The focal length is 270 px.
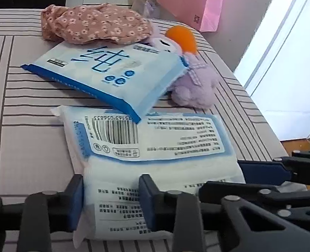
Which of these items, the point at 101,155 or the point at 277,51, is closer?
the point at 101,155

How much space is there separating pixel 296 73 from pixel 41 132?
1021 mm

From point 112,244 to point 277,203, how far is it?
9.9 centimetres

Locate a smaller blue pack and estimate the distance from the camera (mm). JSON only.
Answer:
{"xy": [108, 71], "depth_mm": 207}

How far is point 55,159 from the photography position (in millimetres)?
178

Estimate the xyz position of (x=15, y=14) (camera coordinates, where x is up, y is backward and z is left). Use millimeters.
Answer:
(145, -286, 175)

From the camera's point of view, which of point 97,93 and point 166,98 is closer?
point 97,93

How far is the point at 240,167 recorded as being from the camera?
0.201m

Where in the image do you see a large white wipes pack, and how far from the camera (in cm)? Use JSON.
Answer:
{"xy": [155, 150], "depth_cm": 18.3}

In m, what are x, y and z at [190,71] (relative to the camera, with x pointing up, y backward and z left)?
(0.051, -0.251, -0.035)

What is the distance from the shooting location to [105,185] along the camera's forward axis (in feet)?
0.494

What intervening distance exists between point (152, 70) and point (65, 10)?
4.37 inches

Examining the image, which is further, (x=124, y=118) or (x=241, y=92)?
(x=241, y=92)

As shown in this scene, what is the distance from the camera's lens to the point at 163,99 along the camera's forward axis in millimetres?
259

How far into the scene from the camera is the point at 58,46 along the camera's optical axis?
0.237 meters

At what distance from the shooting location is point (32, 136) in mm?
183

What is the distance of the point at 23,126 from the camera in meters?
0.186

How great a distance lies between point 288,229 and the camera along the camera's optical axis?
7.2 centimetres

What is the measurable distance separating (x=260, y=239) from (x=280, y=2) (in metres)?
0.796
